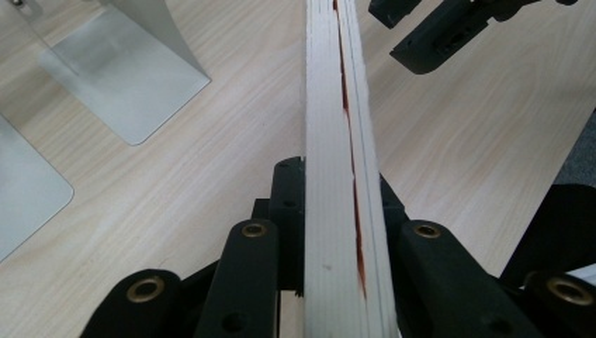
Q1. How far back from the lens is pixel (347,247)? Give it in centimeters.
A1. 6.9

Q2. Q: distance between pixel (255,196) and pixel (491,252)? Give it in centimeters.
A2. 17.3

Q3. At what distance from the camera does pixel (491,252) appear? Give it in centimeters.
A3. 21.4

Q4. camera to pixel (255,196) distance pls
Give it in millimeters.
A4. 224

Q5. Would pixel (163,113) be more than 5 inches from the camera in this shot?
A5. Yes

